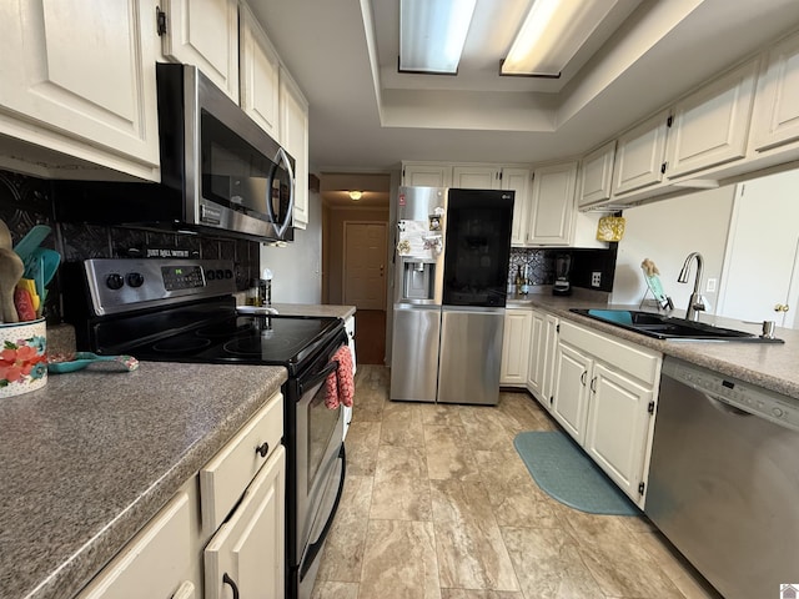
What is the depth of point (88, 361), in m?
0.80
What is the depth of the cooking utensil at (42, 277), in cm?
74.8
